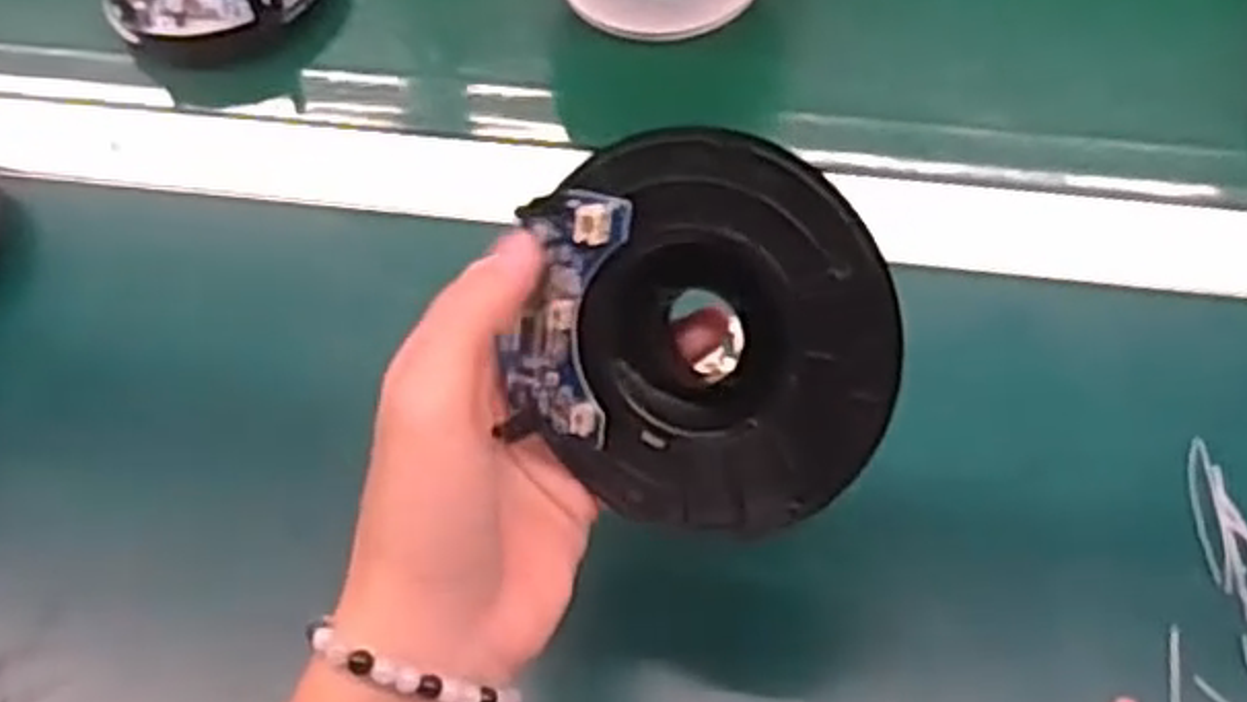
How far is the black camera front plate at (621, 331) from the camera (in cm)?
31.5
